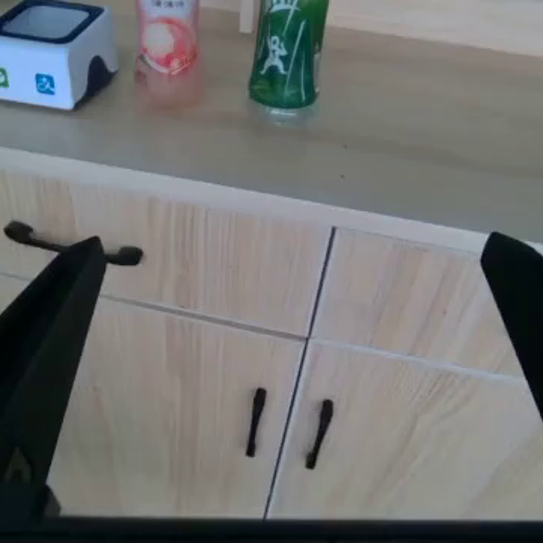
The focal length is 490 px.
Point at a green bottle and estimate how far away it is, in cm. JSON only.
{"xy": [284, 80], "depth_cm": 44.0}
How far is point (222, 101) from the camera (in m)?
0.482
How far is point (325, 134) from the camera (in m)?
0.450
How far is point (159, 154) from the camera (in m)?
0.401
